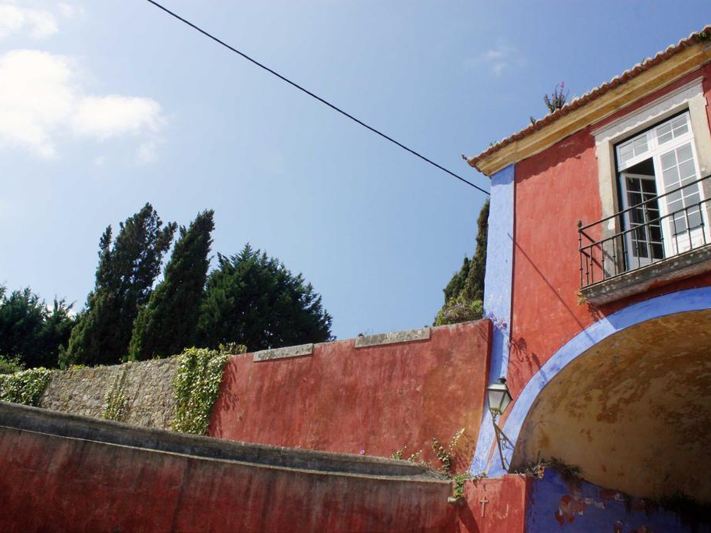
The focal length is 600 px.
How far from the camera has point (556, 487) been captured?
742cm

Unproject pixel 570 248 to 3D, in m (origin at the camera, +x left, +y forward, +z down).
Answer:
(-2.89, 8.08, -0.24)

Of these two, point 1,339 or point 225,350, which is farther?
point 1,339

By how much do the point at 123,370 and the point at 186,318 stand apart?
10.2 m

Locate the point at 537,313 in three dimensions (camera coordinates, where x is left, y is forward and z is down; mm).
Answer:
(-2453, 8120, 633)

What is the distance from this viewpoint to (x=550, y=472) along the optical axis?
7451 millimetres

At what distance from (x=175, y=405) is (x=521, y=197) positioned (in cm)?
821

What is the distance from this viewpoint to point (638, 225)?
708cm

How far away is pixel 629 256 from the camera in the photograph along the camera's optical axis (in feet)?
24.6

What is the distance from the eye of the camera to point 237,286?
2843 centimetres

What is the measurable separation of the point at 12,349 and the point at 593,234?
29.5m

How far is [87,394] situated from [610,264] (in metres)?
12.6

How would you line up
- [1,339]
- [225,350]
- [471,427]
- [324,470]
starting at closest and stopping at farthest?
1. [324,470]
2. [471,427]
3. [225,350]
4. [1,339]

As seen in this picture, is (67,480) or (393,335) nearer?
(67,480)

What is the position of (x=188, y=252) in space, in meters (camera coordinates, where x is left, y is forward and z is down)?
(7.21, 25.71, -0.60)

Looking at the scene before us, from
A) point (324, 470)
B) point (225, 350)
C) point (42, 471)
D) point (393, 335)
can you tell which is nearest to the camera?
point (42, 471)

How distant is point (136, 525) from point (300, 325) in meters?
25.2

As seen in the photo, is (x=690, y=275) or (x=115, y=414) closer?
(x=690, y=275)

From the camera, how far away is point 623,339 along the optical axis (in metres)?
7.12

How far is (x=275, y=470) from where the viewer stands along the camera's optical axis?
5.66 meters

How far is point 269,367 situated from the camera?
37.0 ft

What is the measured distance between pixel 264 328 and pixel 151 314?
664 cm

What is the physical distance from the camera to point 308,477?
5864mm
